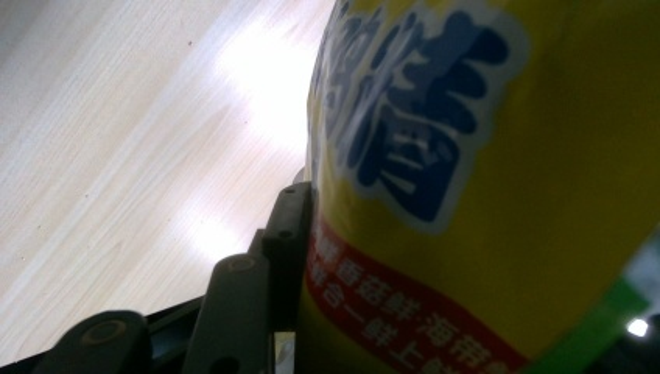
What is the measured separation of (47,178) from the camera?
0.20 meters

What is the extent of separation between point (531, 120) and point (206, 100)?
0.811ft

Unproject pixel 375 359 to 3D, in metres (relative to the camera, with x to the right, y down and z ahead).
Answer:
(0.008, 0.031, 0.061)

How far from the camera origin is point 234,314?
0.06 meters

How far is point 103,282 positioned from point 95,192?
123 mm

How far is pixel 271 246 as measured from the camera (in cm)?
8.4

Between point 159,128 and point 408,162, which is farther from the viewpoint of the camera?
point 159,128

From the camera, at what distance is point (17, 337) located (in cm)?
27.3

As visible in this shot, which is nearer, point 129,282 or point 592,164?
point 592,164

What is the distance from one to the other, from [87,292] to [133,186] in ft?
0.41

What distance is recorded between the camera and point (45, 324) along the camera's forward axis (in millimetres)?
286

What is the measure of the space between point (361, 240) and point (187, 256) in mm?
369

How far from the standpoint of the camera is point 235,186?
37.5 cm

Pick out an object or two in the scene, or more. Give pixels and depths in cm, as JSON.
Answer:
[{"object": "bag", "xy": [481, 179], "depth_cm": 5.1}]

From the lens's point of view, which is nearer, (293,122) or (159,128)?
(159,128)

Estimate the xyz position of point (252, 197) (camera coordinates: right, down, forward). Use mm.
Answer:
(-90, 12, 398)

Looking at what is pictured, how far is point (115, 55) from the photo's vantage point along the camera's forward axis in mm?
177

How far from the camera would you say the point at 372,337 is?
2.39 inches
